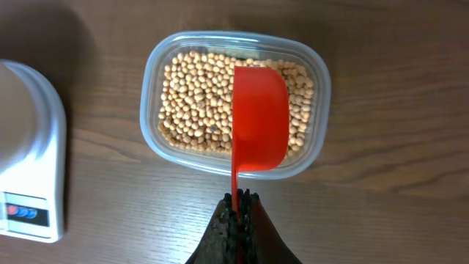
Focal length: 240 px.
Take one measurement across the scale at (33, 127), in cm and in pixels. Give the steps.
Actual size ~ 21.7 cm
Opposite edges: (32, 69), (32, 240)
Size in the image = 240 - 69 = 171 px
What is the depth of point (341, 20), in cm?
25.3
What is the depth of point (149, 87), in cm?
21.5
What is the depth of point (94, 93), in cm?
29.8
